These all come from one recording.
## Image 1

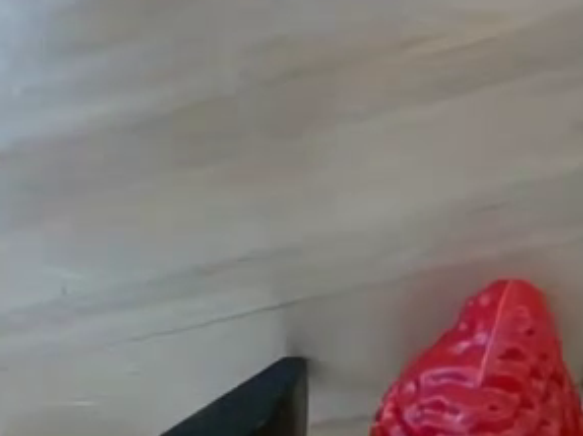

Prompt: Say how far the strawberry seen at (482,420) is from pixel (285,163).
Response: 43 mm.

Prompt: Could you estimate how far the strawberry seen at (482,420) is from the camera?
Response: 83 mm.

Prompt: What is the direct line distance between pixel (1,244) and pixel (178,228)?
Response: 27 mm.

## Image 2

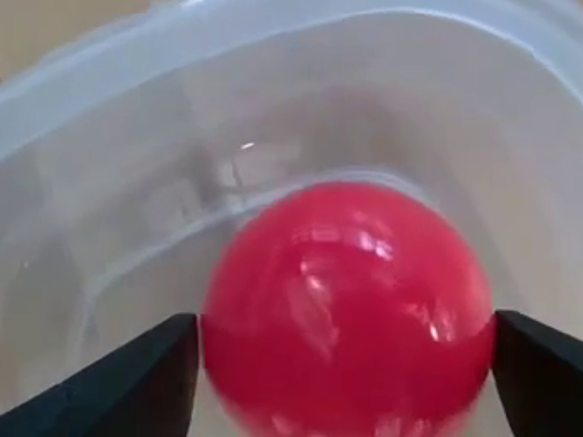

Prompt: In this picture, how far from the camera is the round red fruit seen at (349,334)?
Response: 88 mm.

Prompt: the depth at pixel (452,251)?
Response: 95 mm.

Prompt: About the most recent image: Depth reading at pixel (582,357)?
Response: 81 mm.

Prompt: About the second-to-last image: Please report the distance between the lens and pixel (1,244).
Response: 104 mm.

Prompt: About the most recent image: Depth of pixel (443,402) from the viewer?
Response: 89 mm.

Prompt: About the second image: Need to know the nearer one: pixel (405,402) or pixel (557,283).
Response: Pixel (405,402).

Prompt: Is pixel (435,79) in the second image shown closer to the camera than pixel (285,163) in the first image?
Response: No.

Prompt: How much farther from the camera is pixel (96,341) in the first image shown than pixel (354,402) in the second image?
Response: 27 mm.

